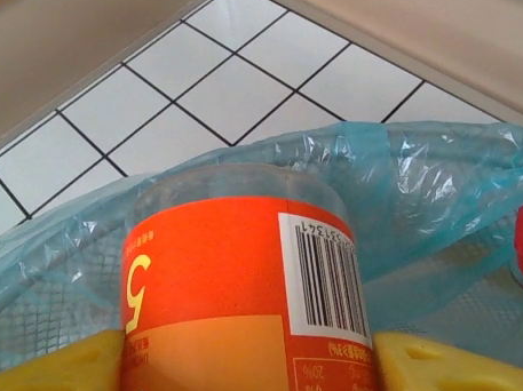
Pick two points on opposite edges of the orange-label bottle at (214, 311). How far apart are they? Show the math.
True size: about 4.8 cm
Endpoints: (123, 311), (364, 311)
Size in the image = 364 - 123 = 241 px
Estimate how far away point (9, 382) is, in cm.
7.0
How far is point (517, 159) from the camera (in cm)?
11.5
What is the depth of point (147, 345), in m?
0.08
